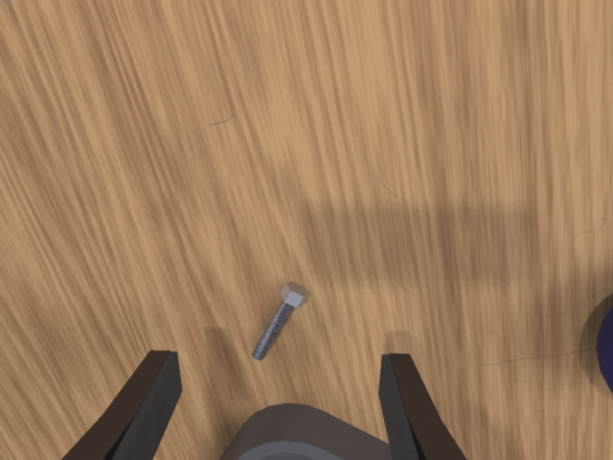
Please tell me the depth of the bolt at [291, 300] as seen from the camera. 15.2cm or so.
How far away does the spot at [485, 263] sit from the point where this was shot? Depth: 15.3cm.
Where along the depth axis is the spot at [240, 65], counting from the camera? Somewhere near 13.3cm.
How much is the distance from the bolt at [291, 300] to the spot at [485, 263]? Best guess: 7.9cm.
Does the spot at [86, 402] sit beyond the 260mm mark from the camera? No
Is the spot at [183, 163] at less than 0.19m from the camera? Yes
